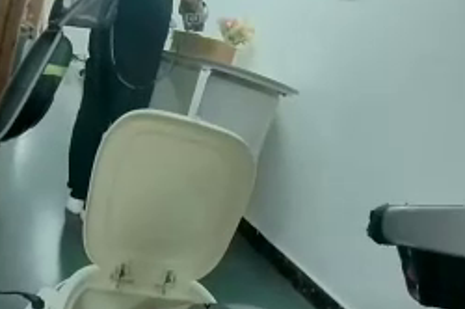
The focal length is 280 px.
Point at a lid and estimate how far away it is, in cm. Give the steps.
Pixel: (170, 187)
Edges: (93, 176), (237, 225)
Size in pixels = sqrt((237 - 93)**2 + (225 - 176)**2) = 152 px
Actual size ~ 19.6 cm
Distance from the camera = focal length * actual size / size in pixels = 280 * 19.6 / 152 = 36.1 cm
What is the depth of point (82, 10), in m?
0.76
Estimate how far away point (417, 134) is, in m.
0.84
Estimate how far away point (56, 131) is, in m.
1.98
